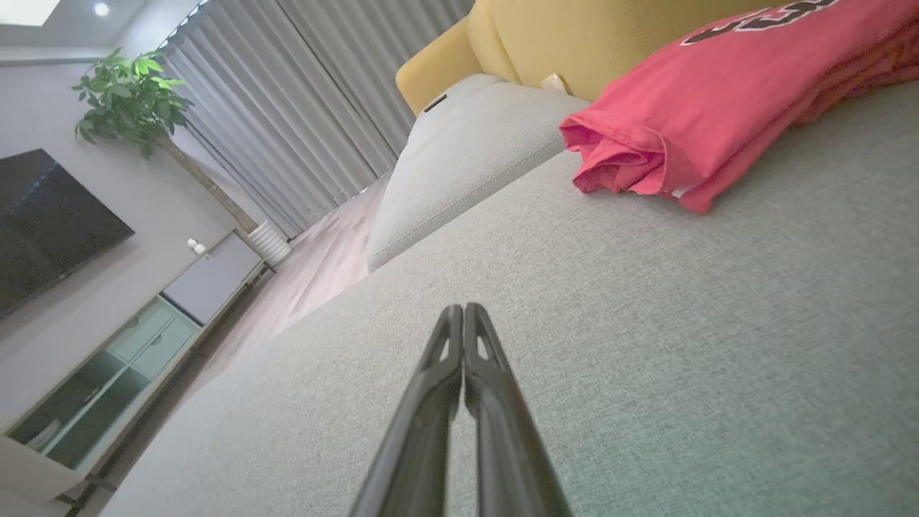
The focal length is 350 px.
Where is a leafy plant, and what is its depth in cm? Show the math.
Pixel: (130, 94)
Opposite edges: (87, 141), (162, 75)
Apparent size = sqrt((162 - 87)^2 + (141 - 75)^2) = 100 px
Actual size ≈ 76.7 cm
Distance from the camera = focal length * actual size / apparent size = 350 * 76.7 / 100 = 268.4 cm
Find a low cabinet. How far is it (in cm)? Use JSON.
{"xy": [143, 337], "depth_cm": 192.2}
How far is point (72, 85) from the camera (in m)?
2.57
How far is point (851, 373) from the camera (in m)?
0.12
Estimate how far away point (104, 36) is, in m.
2.91
